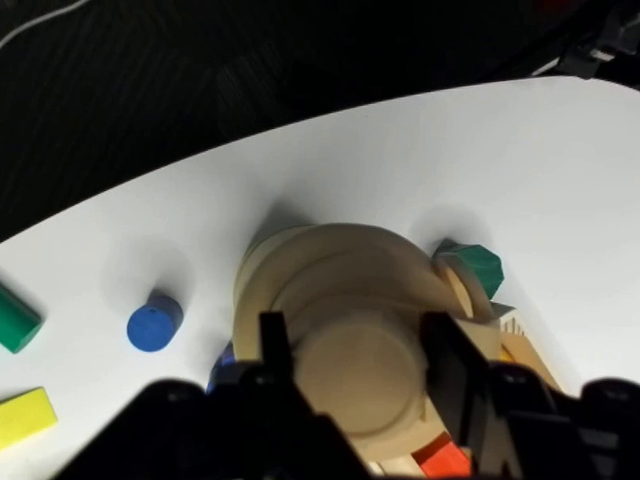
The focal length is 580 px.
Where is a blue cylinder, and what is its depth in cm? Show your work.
Position in the image: (154, 324)
Edge pixels: (138, 309), (172, 338)
Size in the image = √((172 - 138)² + (338 - 309)²) = 45 px
Physical size ≈ 2.8 cm
Depth = focal length × physical size / size in the image = 580 × 2.8 / 45 = 36.1 cm
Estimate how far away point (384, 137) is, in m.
0.414
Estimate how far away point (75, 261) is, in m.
0.419
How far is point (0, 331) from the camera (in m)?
0.398
